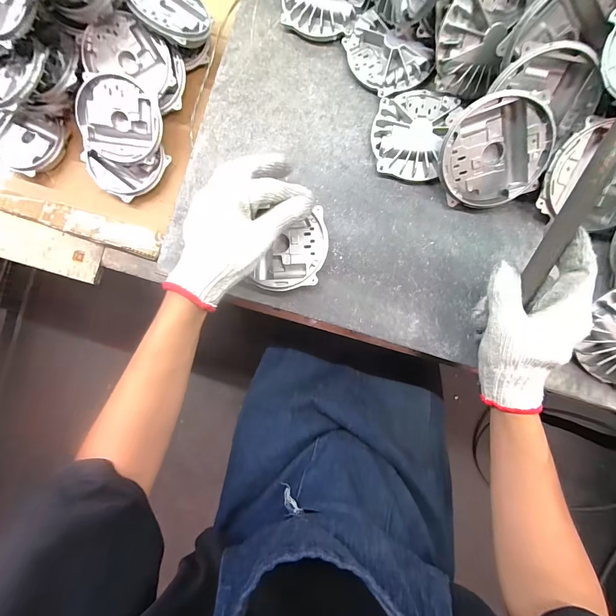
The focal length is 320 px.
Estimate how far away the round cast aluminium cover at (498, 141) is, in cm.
34.2
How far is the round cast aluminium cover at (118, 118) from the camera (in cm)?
44.1
